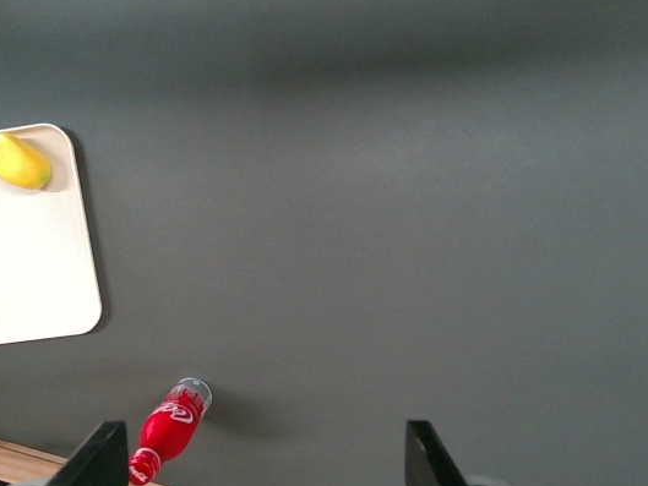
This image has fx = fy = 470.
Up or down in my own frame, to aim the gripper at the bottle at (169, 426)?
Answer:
down
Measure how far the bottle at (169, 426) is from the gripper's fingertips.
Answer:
38.6 cm
